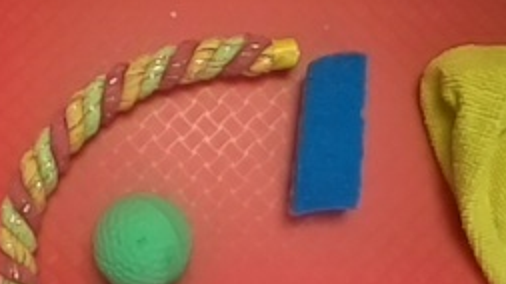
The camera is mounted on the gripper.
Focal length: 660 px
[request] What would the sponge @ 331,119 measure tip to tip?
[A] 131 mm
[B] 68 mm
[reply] B
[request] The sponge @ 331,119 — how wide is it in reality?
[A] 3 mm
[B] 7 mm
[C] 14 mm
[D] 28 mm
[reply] D
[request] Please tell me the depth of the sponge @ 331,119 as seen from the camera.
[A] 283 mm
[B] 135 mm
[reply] A
